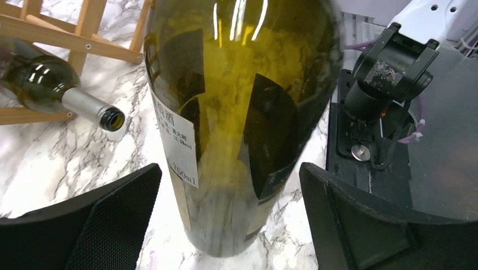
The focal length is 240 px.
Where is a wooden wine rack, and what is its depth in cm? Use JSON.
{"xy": [27, 25], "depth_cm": 26.3}
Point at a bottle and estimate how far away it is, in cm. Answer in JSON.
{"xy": [39, 77], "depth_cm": 27.8}
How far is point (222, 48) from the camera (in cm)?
7.5
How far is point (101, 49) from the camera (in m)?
0.360
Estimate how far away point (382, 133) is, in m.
0.398
